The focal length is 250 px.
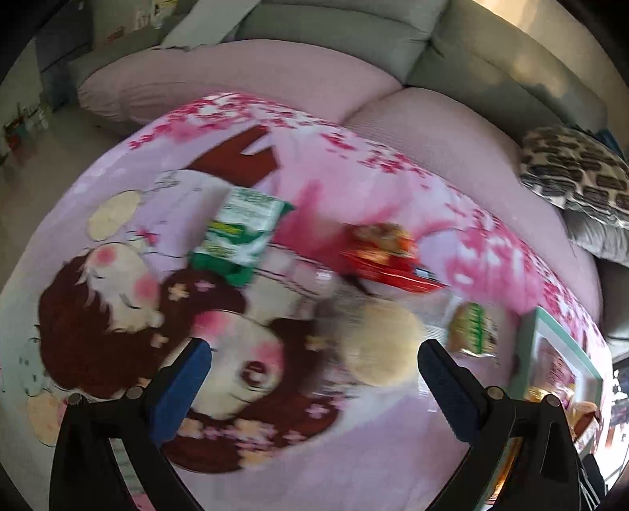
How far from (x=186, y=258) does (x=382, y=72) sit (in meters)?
0.809

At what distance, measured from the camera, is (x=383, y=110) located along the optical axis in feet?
1.301

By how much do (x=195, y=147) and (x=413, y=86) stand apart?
30.53 inches

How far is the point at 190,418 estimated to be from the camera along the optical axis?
120 mm

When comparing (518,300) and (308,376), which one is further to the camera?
(518,300)

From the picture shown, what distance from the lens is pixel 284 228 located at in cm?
20.0

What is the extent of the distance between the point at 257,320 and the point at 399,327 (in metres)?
0.095

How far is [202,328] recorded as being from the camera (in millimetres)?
154

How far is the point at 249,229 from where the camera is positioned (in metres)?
0.167

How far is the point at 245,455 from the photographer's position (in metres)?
0.114

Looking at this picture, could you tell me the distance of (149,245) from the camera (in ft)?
0.550

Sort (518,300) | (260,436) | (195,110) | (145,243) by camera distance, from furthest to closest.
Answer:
(195,110) → (518,300) → (145,243) → (260,436)

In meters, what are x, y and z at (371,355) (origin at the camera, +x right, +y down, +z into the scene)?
(0.033, 0.056, 0.129)

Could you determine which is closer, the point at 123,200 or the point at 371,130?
the point at 123,200

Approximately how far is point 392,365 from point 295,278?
0.309ft

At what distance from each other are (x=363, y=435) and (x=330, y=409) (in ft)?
0.103

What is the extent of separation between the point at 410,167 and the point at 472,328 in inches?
8.09

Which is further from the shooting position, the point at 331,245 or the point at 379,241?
the point at 331,245

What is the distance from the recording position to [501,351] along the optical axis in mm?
172

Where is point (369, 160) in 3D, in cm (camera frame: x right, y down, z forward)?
(6.6, -11.4, 27.2)

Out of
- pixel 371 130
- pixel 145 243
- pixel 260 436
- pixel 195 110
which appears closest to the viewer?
pixel 260 436

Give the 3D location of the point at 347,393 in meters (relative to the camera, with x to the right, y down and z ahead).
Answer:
(0.023, 0.093, 0.145)

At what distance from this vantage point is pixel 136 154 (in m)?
0.216
